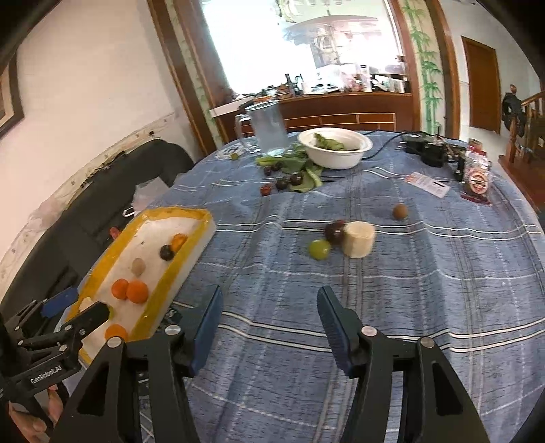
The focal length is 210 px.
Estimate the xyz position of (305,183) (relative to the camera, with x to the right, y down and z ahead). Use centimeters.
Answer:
(6.7, -9.6, 38.0)

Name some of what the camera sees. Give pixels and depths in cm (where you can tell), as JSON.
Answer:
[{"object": "packet", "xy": [477, 184]}, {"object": "small brown fruit", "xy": [400, 211], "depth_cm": 24.5}, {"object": "dark fruit", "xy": [336, 232], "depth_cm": 22.9}, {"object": "green fruit", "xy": [319, 249], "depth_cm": 23.5}, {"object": "pale cut chunk", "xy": [358, 239], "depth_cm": 21.7}]

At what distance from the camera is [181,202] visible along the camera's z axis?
0.462 metres

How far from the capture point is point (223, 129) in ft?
4.266

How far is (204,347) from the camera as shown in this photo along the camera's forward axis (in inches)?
2.91

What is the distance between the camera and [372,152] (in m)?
0.415

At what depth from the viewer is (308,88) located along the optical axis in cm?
96.0

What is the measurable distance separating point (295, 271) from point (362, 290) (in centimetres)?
8.0

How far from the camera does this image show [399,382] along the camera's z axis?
115 mm

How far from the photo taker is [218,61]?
42.42 inches

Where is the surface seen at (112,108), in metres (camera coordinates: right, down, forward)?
(-1.084, -0.873, 0.930)

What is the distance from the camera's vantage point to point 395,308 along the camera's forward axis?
0.168 m

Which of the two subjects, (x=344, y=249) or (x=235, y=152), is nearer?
(x=344, y=249)

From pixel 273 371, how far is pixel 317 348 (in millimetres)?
45

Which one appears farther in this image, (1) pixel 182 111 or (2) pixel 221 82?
(1) pixel 182 111

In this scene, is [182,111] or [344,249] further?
[182,111]

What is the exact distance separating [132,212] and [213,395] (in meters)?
1.100

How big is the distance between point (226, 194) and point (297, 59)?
1.152m
